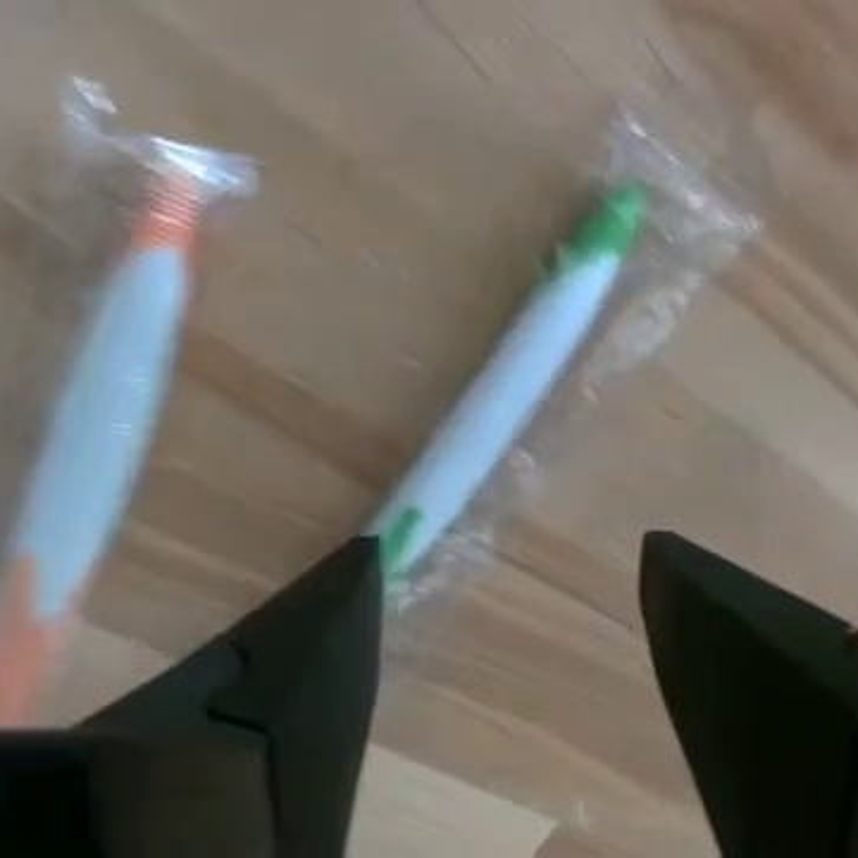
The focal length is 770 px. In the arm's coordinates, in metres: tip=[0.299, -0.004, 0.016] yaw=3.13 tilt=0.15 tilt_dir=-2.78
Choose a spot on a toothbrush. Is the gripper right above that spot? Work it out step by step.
Toothbrush: pixel (501, 401)
Spot straight below the gripper: (483, 496)
Offset right in the image ≈ 0.002 m
Offset up in the image ≈ 0.017 m
Image right, in the arm's axes = (cos(yaw), sin(yaw)) = (cos(3.13), sin(3.13)) = (-1.000, 0.012)
Image up, in the arm's axes = (-sin(yaw), cos(yaw)) = (-0.012, -1.000)
Move = offset right × image right + offset up × image up = 0.002 × (-1.000, 0.012) + 0.017 × (-0.012, -1.000) = (-0.002, -0.017) m
Target = tip + move = (0.299, -0.004) + (-0.002, -0.017) = (0.297, -0.021) m
Distance to move = √((-0.002)² + (-0.017)²) = 0.017 m
Lined up (within 0.02 m)? 0.017 < 0.02, so yes
